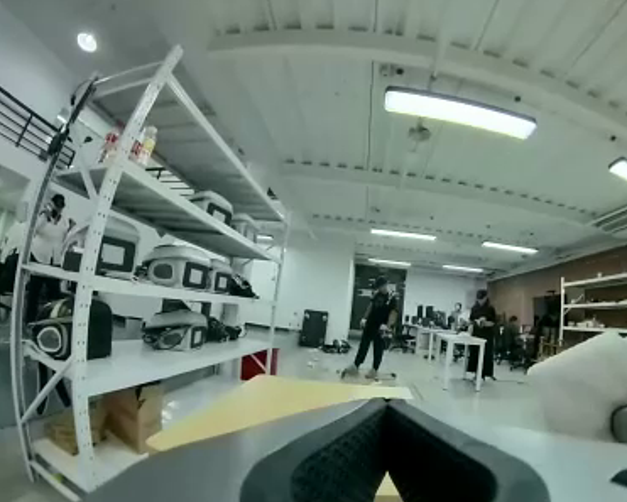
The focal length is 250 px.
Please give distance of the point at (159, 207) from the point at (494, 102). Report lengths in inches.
97.8 in.
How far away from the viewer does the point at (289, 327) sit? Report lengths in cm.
562.6 cm.
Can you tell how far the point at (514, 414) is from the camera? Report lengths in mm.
1781 mm.
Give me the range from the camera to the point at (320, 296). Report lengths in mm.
5592 mm.
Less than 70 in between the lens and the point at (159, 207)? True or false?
True.
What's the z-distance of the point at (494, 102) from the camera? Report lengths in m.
1.633 m.
